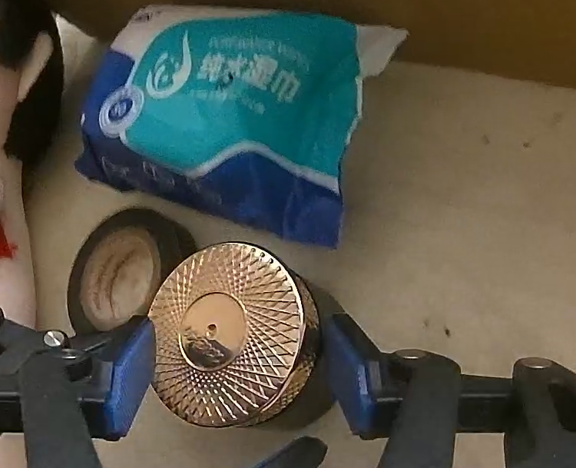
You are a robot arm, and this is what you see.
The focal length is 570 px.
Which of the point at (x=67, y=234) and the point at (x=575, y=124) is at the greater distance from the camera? Looking at the point at (x=67, y=234) and the point at (x=575, y=124), the one further back is the point at (x=67, y=234).
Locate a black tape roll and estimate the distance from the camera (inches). (x=121, y=234), 8.3in
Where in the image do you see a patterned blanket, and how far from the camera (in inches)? I can't see the patterned blanket here.
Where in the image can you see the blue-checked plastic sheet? This photo doesn't show any blue-checked plastic sheet.
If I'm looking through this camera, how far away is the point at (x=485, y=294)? By my estimate, the point at (x=485, y=294) is 6.3in from the camera.
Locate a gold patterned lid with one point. (x=226, y=330)
